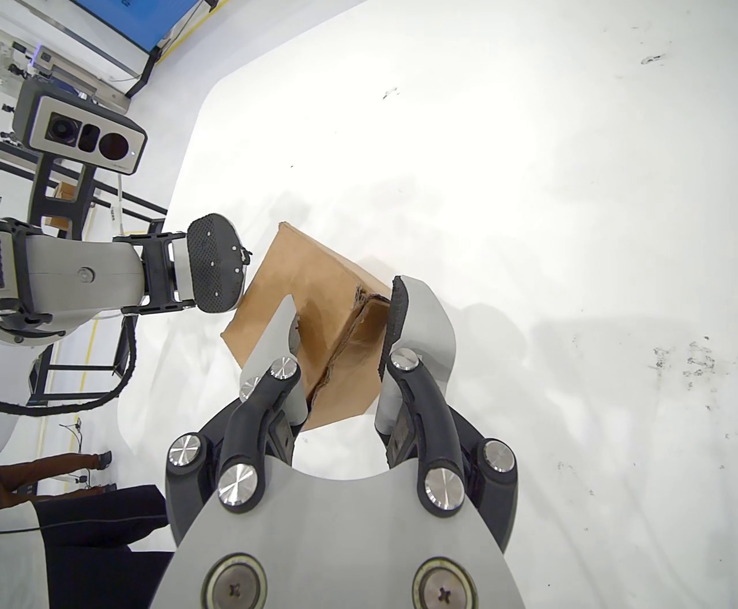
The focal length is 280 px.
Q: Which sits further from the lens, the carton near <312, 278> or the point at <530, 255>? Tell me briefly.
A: The point at <530, 255> is the more distant one.
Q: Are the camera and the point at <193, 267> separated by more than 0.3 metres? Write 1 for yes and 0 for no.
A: 0
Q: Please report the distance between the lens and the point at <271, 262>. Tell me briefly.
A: Somewhere near 0.152 metres.
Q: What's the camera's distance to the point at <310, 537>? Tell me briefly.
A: Around 0.048 metres.
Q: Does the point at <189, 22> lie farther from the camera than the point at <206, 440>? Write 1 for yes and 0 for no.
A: 1
